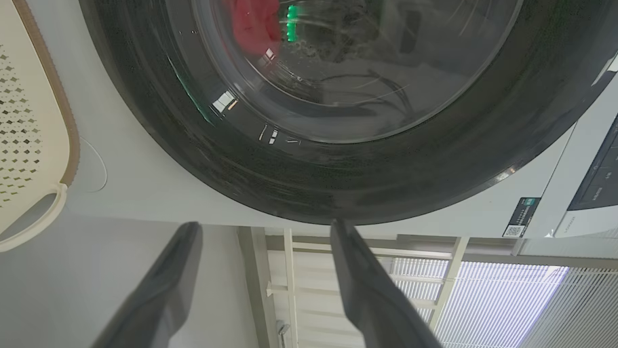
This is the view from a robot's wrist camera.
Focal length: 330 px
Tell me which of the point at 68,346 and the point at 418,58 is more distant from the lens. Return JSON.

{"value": "point at 68,346"}

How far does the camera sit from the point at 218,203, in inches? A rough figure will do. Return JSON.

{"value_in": 18}

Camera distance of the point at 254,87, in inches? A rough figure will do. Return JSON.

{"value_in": 15}

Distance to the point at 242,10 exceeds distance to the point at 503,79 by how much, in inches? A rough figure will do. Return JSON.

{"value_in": 2}

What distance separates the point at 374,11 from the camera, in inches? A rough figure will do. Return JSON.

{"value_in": 14}

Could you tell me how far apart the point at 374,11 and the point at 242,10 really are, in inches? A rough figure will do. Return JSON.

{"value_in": 6}

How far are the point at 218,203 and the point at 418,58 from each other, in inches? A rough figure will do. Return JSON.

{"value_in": 12}

